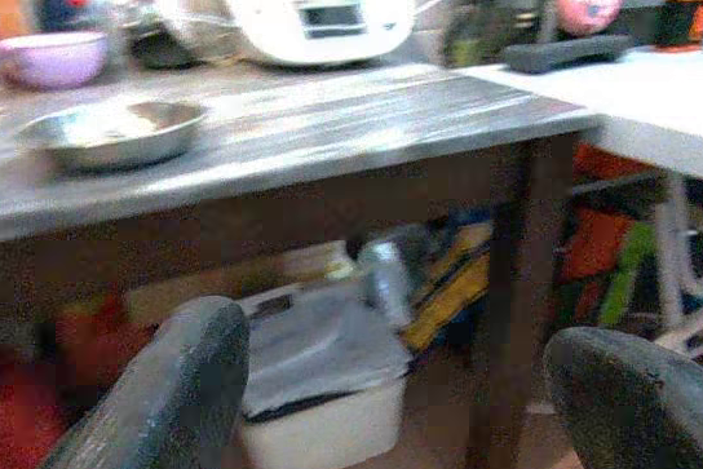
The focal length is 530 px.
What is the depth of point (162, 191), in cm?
41.8
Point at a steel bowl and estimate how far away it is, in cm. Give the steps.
Location: (105, 144)
Opposite edges: (20, 139), (194, 134)
Size in the image = sqrt((194 - 20)^2 + (139 - 134)^2) = 174 px
Actual size: about 14.8 cm
Depth = focal length * actual size / size in the image = 530 * 14.8 / 174 = 45.1 cm
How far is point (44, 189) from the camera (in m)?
0.424
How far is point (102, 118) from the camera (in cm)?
52.0
